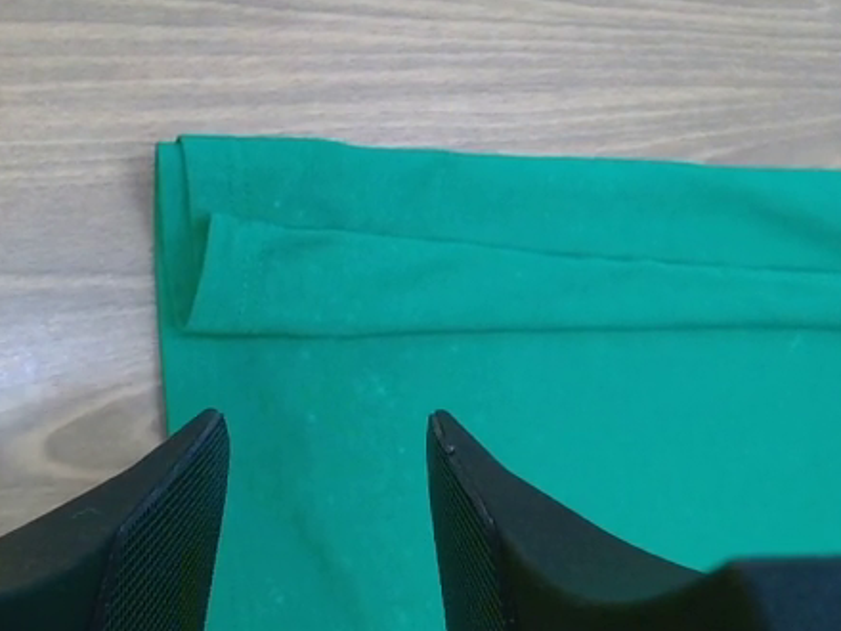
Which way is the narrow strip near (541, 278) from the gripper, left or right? Looks like right.
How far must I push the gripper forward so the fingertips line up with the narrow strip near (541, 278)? About 13.4 centimeters, forward only.
